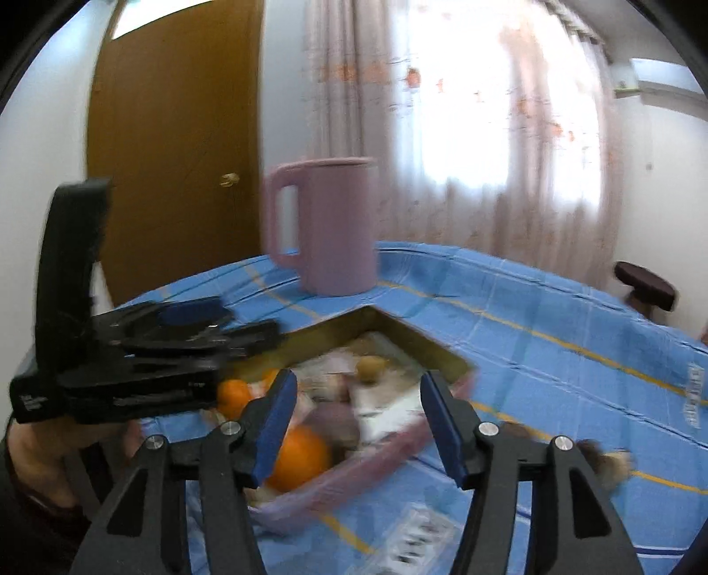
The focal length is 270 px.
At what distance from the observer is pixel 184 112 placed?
66.6 centimetres

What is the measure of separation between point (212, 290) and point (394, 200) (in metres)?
0.827

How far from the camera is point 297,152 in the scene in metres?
0.828

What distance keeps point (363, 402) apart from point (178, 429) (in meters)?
0.174

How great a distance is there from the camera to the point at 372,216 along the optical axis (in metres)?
0.413

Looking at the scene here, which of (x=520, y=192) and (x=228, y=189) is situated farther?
(x=520, y=192)

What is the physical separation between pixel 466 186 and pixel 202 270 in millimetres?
1193

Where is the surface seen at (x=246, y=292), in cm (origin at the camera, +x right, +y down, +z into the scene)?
(-18.6, -2.0, 42.9)

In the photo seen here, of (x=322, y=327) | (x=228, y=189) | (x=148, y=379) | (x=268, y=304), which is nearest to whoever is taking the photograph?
(x=148, y=379)

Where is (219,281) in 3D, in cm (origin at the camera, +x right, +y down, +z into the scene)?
(-23.9, -4.0, 43.0)

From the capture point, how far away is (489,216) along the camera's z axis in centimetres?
117.2

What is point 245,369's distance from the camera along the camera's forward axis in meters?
0.237

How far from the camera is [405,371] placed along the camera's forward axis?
26.7cm

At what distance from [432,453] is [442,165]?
3.760 ft

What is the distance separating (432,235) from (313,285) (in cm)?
86.1

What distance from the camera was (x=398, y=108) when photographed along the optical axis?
0.869 metres

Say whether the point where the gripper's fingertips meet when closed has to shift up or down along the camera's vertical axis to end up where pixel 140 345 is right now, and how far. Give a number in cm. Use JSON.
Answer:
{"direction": "up", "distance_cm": 1.8}

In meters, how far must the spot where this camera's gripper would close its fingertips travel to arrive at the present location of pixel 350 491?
0.084

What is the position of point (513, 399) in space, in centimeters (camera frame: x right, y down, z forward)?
(15.1, 9.1, 21.9)

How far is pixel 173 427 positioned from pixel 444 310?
361 mm

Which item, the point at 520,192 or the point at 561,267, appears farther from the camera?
the point at 561,267

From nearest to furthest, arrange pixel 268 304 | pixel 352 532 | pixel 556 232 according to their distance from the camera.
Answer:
pixel 352 532, pixel 268 304, pixel 556 232

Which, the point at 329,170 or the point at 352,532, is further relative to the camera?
the point at 329,170

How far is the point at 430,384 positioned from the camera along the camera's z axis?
10.4 cm

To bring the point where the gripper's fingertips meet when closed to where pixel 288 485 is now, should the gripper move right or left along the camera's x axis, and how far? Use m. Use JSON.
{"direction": "left", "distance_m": 0.041}

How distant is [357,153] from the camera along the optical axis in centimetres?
90.1

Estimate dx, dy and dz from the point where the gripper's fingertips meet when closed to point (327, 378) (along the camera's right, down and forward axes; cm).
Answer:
(-2.5, 2.4, 8.4)
